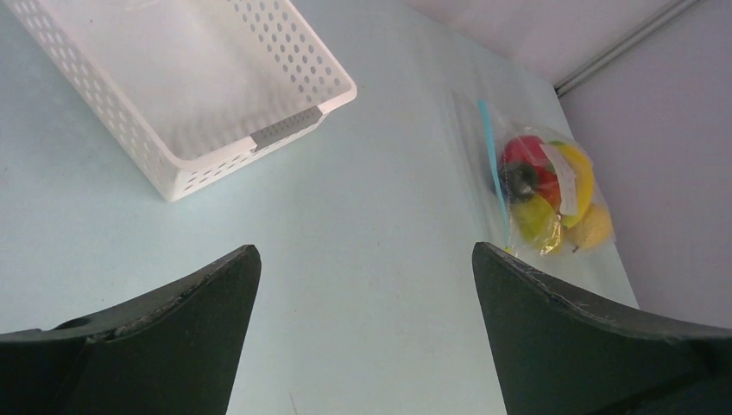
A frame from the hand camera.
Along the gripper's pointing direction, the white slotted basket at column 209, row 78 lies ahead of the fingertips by 27.6cm.
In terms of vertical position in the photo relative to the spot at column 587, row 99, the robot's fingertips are further down.
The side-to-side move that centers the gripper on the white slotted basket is 16.7cm to the left.
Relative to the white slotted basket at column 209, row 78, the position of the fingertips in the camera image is lower.
